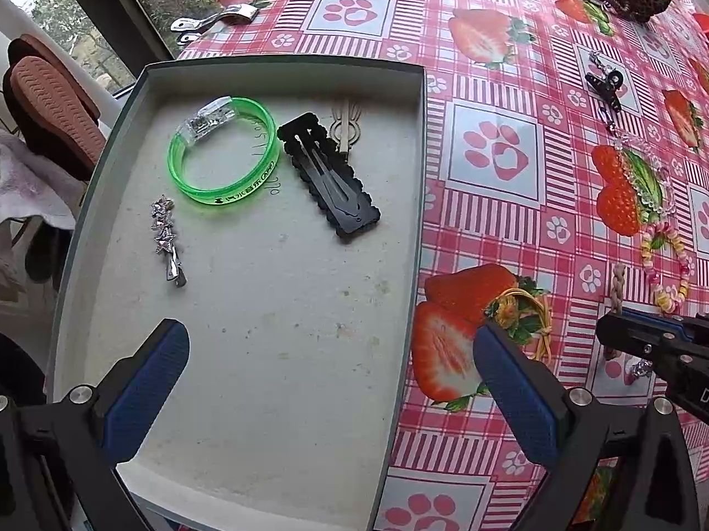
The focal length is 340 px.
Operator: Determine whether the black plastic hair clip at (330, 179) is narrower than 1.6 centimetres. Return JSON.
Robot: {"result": false}
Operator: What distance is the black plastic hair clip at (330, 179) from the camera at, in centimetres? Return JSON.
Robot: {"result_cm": 20.5}
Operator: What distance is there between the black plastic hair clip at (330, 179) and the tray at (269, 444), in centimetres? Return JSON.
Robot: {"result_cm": 16.2}
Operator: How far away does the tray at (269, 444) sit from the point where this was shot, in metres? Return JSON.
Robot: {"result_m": 0.164}
